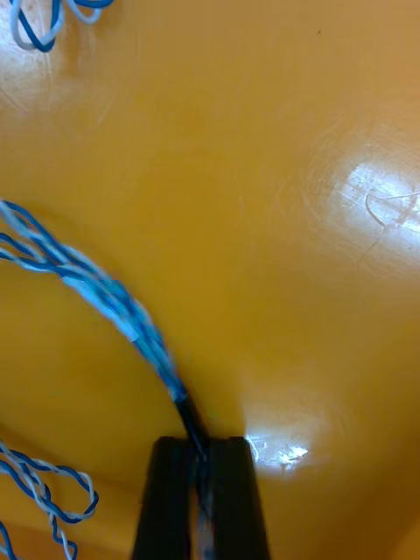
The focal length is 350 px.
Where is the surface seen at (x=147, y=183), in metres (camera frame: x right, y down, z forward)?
(-0.013, -0.022, 0.080)

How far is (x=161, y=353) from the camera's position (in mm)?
92

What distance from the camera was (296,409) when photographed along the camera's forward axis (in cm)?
10.0

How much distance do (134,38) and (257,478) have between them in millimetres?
122

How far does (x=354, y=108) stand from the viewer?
3.07 inches

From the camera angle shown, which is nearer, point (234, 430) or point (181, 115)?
point (181, 115)

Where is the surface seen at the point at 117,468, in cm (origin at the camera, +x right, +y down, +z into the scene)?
(-2.6, 5.7, 10.4)

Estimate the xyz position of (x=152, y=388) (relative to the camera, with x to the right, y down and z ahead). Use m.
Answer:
(-0.014, 0.030, 0.096)

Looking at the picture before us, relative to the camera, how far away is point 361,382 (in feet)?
0.33

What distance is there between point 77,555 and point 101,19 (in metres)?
0.15

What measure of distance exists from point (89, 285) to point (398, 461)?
0.11 meters

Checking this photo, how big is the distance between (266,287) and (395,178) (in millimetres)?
41

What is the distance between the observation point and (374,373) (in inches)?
3.88

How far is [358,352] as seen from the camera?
0.317 feet

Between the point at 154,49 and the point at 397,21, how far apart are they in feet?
0.17

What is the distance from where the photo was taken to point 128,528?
0.11 metres

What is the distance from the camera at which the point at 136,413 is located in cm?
9.8

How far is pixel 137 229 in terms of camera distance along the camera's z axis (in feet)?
0.27

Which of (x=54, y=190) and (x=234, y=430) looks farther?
(x=234, y=430)

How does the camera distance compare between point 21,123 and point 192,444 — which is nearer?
point 21,123

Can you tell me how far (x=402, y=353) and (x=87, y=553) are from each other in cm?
11.7
